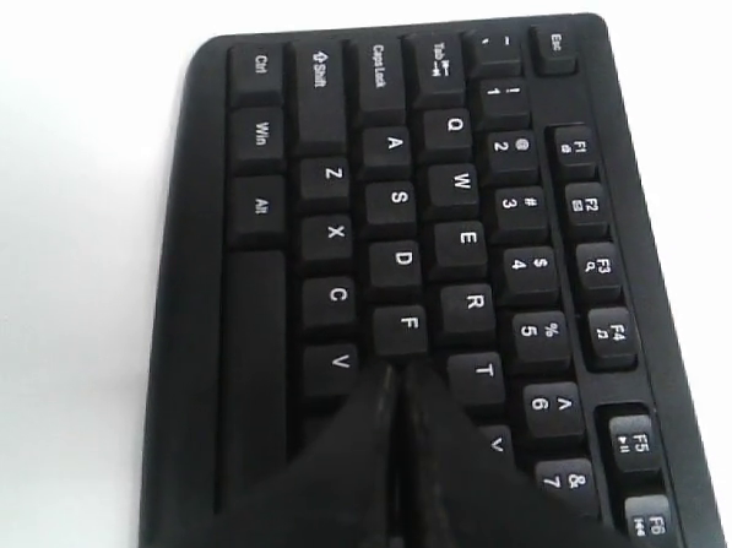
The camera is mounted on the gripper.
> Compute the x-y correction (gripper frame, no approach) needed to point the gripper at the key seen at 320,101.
Roughly 0.9 in left and 2.2 in up.
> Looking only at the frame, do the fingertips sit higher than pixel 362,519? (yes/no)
Yes.
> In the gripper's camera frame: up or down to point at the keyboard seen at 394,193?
Up, in its own frame.
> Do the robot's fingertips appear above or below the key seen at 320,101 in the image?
The robot's fingertips appear below the key seen at 320,101 in the image.
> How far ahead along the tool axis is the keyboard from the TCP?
2.8 in ahead.
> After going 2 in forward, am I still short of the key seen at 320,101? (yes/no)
yes
